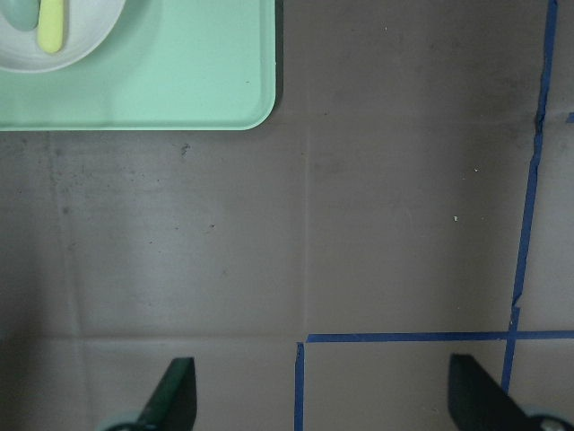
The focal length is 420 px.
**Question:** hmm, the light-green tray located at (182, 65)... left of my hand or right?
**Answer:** Left.

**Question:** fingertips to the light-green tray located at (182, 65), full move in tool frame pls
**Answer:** Left 11.3 cm, up 17.4 cm, forward 24.5 cm.

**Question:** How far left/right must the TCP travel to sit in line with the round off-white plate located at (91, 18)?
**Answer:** Left 19.3 cm.

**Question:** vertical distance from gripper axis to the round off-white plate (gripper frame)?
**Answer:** Up 21.4 cm.

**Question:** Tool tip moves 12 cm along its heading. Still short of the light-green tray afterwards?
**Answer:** Yes.

